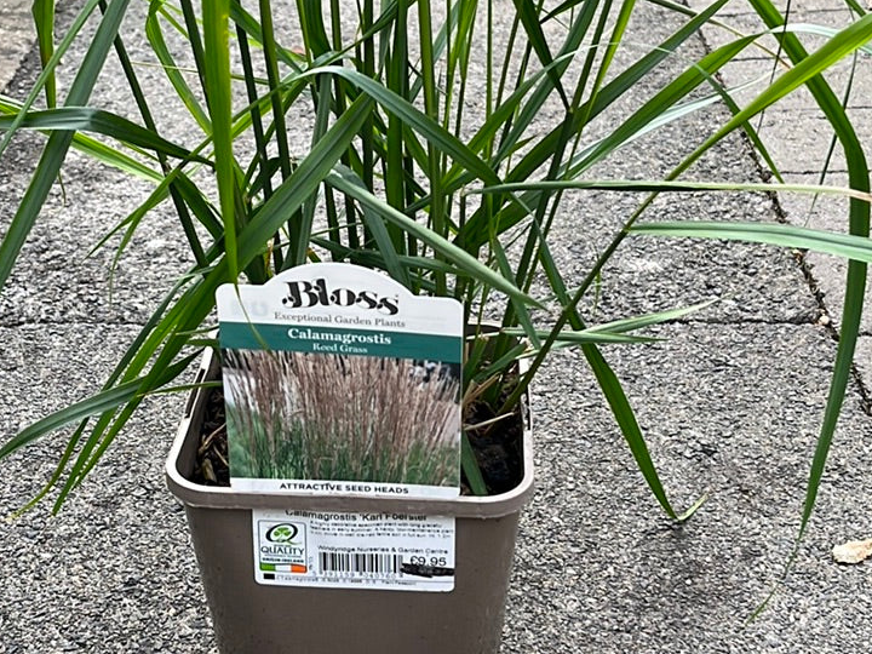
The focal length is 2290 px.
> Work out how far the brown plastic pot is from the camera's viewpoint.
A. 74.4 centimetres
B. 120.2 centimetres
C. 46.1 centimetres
B
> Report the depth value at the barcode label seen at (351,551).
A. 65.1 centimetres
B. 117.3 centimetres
B
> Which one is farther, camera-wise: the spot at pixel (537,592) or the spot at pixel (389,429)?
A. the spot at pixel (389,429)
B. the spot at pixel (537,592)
B
